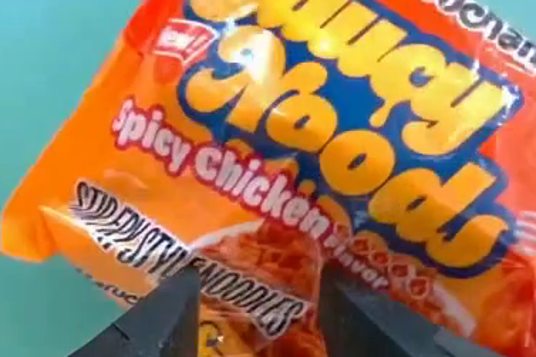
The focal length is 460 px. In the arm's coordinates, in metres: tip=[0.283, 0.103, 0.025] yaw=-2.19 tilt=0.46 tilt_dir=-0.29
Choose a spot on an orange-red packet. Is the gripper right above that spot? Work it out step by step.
Orange-red packet: at (343, 189)
Spot straight below the gripper: (271, 294)
Offset right in the picture ~ 0.016 m
Offset up in the picture ~ 0.022 m
Picture right, in the arm's axes = (cos(yaw), sin(yaw)) = (cos(-2.19), sin(-2.19)) = (-0.580, -0.814)
Picture up, in the arm's axes = (-sin(yaw), cos(yaw)) = (0.814, -0.580)
Move = offset right * picture right + offset up * picture up = 0.016 * (-0.580, -0.814) + 0.022 * (0.814, -0.580) = (0.009, -0.026) m
Goal = tip + move = (0.283, 0.103) + (0.009, -0.026) = (0.292, 0.077) m
Length of the move = sqrt(0.009**2 + (-0.026)**2) = 0.028 m
Lined up (within 0.02 m)? 0.028 >= 0.02, so no
